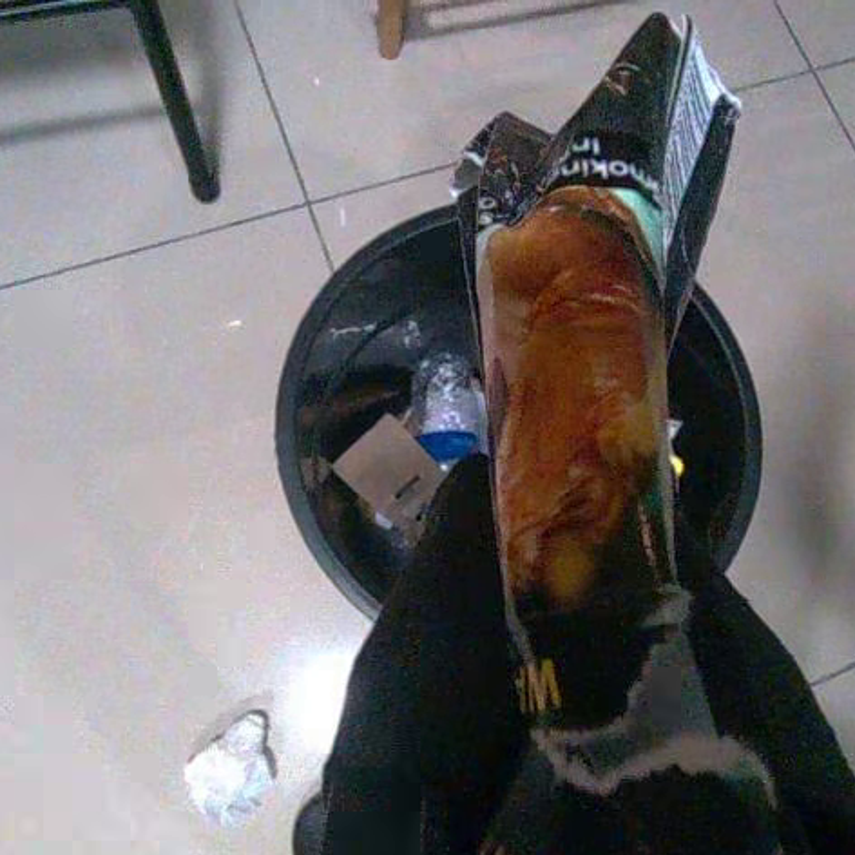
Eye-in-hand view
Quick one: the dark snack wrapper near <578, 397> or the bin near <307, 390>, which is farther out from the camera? the bin
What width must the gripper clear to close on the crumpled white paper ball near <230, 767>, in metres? around 0.064 metres
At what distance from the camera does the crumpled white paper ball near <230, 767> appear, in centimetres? around 53.4 centimetres
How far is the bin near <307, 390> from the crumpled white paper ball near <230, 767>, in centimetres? around 31.5 centimetres
